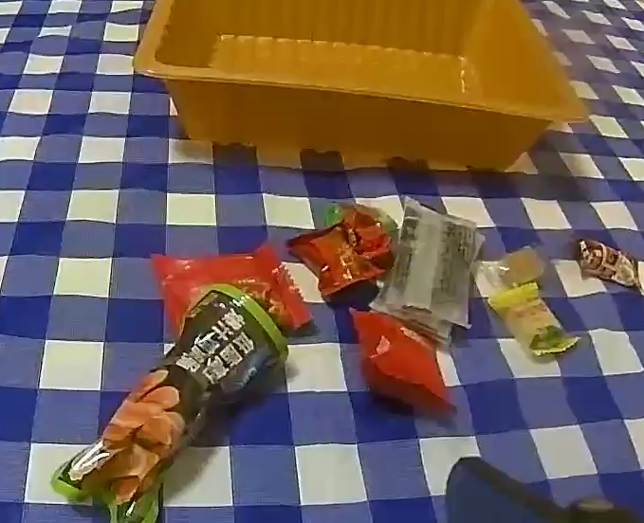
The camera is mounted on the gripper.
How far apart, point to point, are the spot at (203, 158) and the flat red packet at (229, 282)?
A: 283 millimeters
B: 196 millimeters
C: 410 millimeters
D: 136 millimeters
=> D
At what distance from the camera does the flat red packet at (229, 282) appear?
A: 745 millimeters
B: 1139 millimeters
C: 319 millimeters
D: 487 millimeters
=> C
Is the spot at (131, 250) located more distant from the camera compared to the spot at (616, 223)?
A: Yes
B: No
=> B
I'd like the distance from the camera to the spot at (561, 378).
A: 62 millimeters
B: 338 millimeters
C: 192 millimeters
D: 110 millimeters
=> B
